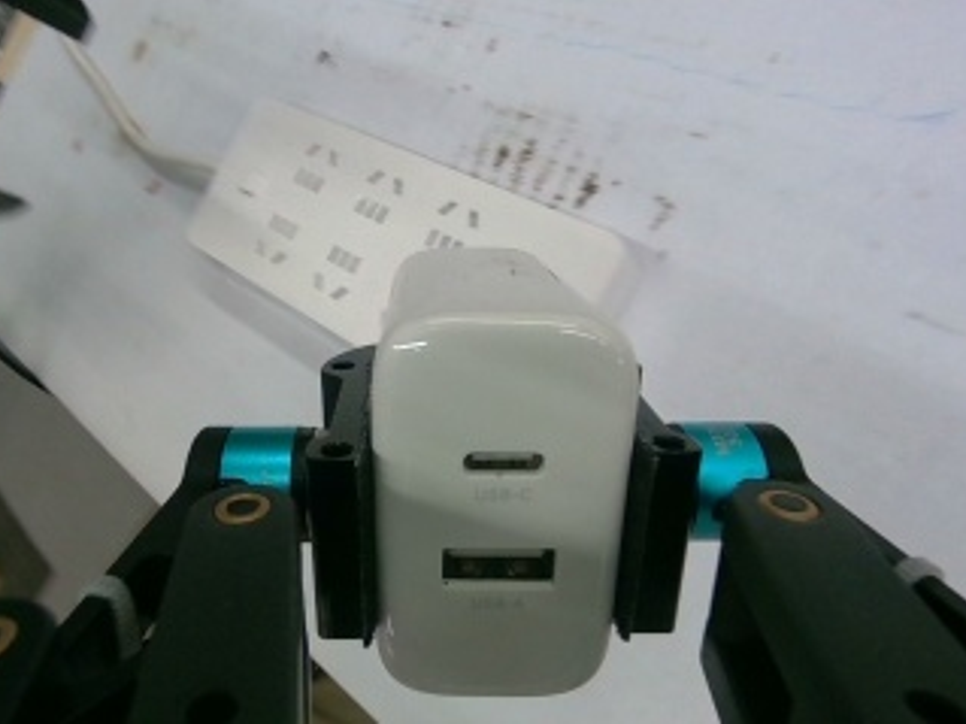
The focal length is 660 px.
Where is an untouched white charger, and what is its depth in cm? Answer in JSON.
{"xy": [507, 368], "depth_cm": 7.6}
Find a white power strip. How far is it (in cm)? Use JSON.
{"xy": [328, 201], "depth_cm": 30.7}
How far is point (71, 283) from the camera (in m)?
0.43
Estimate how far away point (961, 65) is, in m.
0.23
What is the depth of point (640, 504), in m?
0.08
